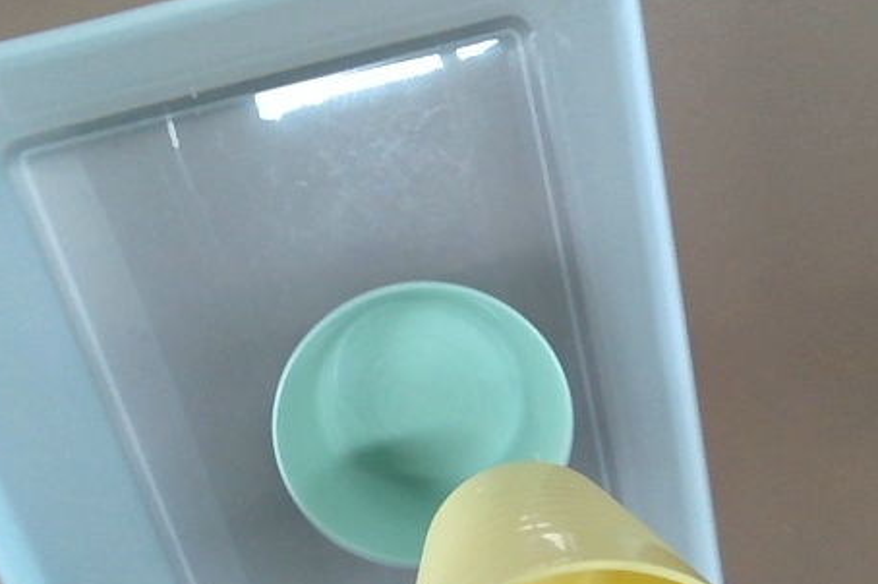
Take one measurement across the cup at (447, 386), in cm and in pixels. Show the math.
Real span ≈ 12.8 cm
Edges: (292, 494), (532, 328)
Apparent span = √((532 - 292)² + (494 - 328)²) = 292 px
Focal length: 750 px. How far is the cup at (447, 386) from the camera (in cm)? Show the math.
Distance = focal length × real span / apparent span = 750 × 12.8 / 292 = 32.9 cm
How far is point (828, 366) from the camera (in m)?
0.358
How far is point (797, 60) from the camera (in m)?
0.313
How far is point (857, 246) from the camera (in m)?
0.341
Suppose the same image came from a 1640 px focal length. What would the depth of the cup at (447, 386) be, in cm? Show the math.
Distance = focal length × real span / apparent span = 1640 × 12.8 / 292 = 71.9 cm
